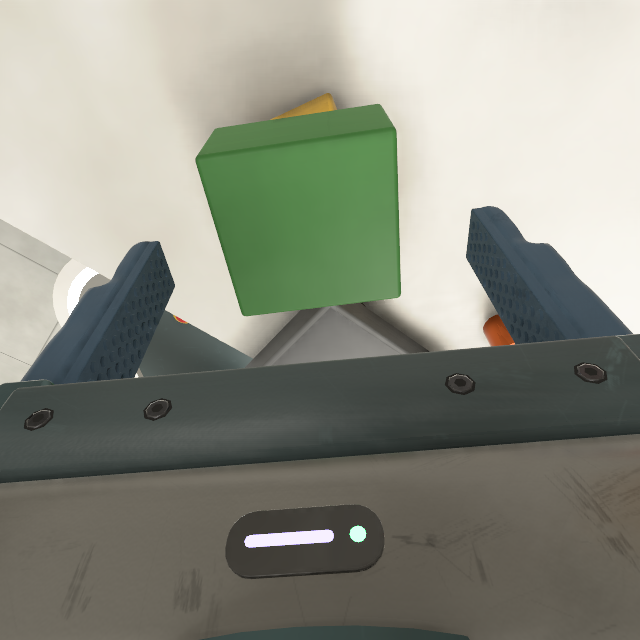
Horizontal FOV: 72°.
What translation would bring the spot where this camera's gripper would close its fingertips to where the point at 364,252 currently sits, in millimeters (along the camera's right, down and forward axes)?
(19, 0, 12)

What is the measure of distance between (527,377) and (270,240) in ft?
0.389

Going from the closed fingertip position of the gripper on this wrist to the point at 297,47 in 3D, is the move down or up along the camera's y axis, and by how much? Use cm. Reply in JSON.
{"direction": "up", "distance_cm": 9.8}

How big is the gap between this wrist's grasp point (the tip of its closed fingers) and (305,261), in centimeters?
1.5

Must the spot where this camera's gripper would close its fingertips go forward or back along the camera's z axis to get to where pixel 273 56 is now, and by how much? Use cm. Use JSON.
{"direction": "forward", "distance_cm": 4.0}

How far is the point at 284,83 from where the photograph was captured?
20.8 centimetres

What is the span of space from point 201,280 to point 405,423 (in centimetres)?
22.8

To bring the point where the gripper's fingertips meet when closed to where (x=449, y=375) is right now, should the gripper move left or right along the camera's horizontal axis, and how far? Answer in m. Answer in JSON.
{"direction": "right", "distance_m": 0.023}

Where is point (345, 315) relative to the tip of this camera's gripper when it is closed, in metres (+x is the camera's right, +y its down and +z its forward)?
(0.017, 0.024, 0.103)

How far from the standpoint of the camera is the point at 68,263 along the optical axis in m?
1.213

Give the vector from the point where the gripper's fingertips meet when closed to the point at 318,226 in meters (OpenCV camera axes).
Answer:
(0.001, -0.009, 0.005)

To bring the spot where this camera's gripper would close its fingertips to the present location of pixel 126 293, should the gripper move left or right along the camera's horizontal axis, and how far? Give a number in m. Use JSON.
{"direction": "left", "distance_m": 0.056}

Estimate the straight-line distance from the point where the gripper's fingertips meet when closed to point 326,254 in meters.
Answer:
0.013

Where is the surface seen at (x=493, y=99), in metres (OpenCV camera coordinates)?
(0.085, -0.108, 0.214)

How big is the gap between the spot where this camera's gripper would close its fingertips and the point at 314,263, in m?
0.015

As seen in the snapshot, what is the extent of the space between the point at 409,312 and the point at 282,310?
127 millimetres

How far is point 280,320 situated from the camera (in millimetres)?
293

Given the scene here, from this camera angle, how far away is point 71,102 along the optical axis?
21.1 centimetres

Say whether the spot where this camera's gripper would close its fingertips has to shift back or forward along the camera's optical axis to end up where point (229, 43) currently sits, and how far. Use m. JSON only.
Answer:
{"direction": "forward", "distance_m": 0.036}

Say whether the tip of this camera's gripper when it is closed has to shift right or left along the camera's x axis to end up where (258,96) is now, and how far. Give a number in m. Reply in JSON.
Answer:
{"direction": "left", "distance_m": 0.028}
